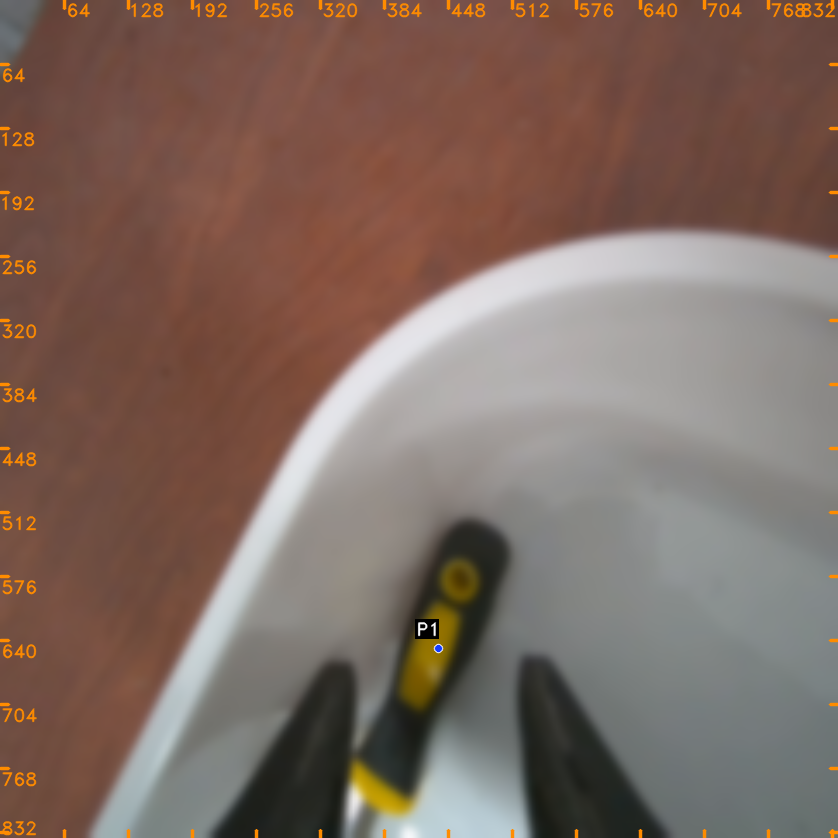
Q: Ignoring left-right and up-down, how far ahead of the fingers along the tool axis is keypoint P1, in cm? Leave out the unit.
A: 0.9
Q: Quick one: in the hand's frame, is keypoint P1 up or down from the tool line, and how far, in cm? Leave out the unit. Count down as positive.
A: -0.2
